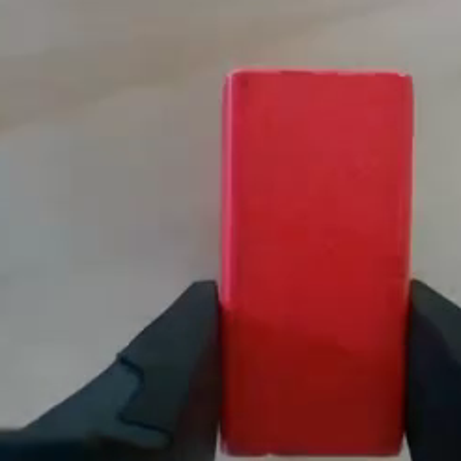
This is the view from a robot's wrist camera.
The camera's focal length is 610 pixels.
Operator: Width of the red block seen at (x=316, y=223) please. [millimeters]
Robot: 29 mm or so.
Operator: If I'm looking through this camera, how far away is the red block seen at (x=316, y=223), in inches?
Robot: 3.7 in, roughly.
